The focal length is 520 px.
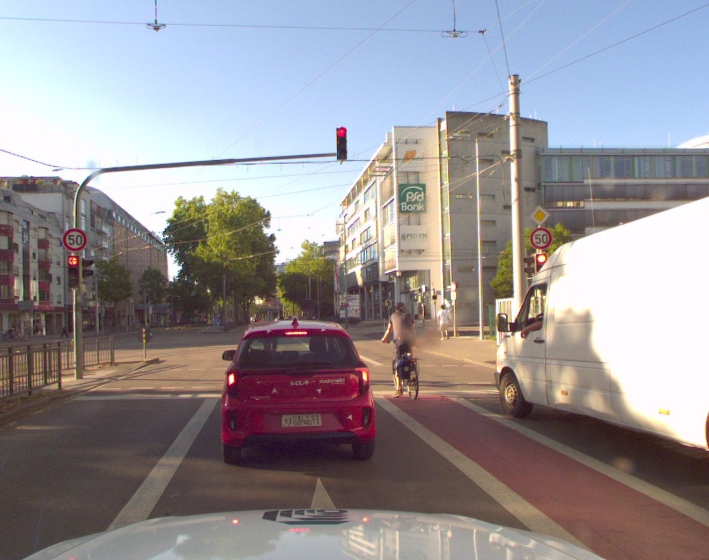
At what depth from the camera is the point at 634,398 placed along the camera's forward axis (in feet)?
17.7

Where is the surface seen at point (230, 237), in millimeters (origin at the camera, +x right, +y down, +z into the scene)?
(-15342, -5034, 62444)

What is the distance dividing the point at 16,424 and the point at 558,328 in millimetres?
7588

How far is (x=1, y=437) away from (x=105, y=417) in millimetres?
1610

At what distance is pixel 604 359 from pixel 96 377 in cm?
1176

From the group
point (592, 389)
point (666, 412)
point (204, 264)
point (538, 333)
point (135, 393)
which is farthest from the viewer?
point (204, 264)

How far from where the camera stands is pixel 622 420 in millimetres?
5660

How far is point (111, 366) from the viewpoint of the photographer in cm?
1573

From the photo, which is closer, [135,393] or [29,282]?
[135,393]

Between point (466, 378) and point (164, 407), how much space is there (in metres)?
7.25

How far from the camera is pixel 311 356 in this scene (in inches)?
207

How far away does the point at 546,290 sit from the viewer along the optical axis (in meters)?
7.21

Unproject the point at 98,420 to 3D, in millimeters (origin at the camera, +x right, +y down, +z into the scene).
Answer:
(-3853, 2084, 7330)

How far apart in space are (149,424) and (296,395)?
317cm

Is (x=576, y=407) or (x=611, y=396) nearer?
(x=611, y=396)

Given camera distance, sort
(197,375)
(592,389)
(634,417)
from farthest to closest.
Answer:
(197,375) > (592,389) > (634,417)

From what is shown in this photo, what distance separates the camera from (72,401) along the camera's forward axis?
8915mm

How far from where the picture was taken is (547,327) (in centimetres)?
707

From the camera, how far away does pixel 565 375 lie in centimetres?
660

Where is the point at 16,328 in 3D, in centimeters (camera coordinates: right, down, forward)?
(-4061, 561, 5800)

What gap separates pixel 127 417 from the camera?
24.9 feet

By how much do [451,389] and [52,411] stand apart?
743cm

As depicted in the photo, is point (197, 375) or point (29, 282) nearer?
point (197, 375)
